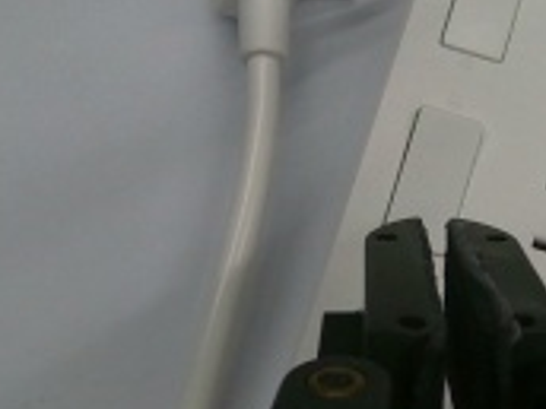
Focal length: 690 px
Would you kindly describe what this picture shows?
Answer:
A dark two-fingered gripper is held over a pale panel with rectangular outlined parts, next to a white cable on a light grey-blue surface.
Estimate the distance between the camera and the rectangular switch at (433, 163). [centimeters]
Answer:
13.4 cm
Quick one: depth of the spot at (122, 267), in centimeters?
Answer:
15.9 cm
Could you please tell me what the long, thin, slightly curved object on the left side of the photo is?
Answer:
A cable
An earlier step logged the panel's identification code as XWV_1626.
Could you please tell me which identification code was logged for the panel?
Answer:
XWV_1626
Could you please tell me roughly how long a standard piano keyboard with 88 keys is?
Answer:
A standard 88-key piano keyboard is a little over 1.2 metres long.
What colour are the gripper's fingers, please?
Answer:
Black
